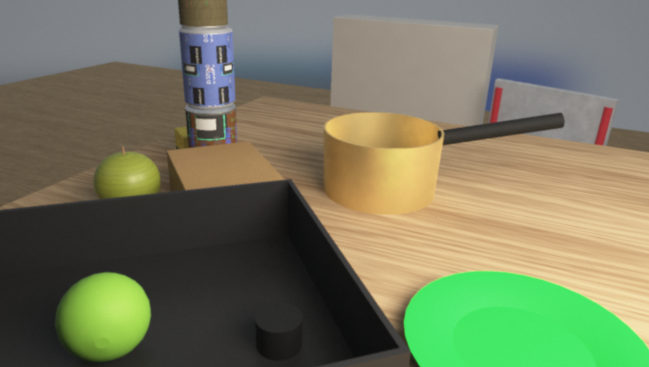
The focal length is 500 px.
### Which of these two is further from the camera: the pot seen at <399, 169>, pixel <487, 291>?
The pot seen at <399, 169>

### Can you estimate how far the can seen at <207, 68> is from pixel <242, 233>? Roughly is fine.
10 in

### Could you estimate how far the can seen at <207, 68> is from the camera? Roughly is fine.
28 in

### Who's closer to the camera, pixel <53, 340> or pixel <378, 331>?
Pixel <378, 331>

### which is deeper pixel <23, 228> or pixel <509, 102>
Pixel <509, 102>

